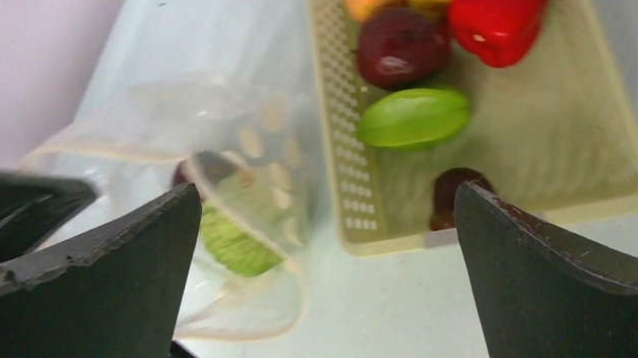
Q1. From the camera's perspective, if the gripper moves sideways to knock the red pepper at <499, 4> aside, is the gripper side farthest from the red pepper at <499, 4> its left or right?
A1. left

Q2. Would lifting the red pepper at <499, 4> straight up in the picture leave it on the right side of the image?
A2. yes

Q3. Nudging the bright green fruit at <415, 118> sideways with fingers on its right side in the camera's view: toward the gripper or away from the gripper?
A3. toward the gripper

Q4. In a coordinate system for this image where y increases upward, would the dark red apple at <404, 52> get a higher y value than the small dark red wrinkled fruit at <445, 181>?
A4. yes

